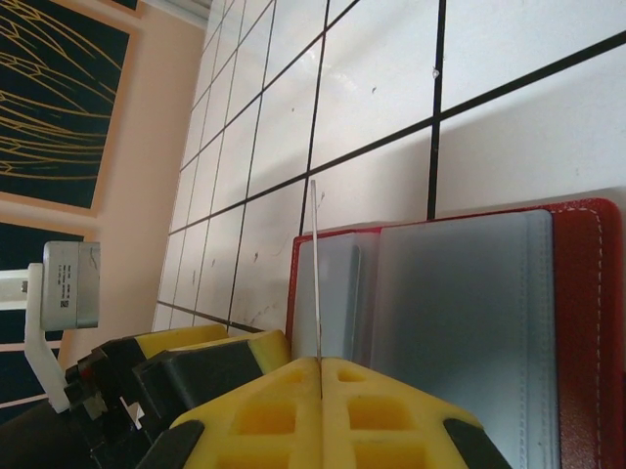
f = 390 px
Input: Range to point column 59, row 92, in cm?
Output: That's 59.0 centimetres.
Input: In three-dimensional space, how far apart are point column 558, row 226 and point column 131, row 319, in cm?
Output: I get 62.9 centimetres.
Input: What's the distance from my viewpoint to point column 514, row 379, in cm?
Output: Maybe 10.3 centimetres.
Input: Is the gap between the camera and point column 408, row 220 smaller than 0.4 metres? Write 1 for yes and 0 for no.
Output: 1
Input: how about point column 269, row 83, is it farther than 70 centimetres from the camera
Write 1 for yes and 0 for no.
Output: 0
